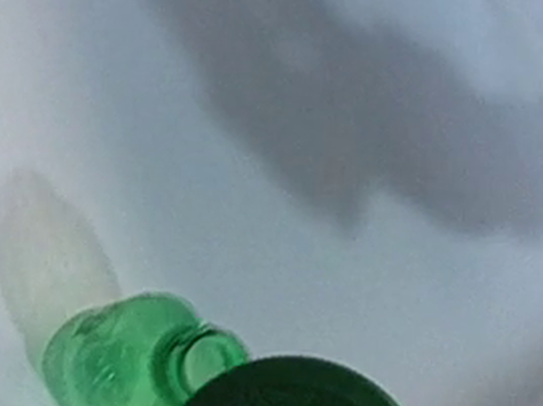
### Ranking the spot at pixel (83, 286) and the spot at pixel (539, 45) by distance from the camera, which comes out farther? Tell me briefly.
The spot at pixel (539, 45) is further away.

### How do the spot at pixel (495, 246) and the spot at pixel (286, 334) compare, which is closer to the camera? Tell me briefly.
That's the spot at pixel (286, 334).

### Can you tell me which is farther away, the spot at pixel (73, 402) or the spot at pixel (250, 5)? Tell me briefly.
the spot at pixel (250, 5)

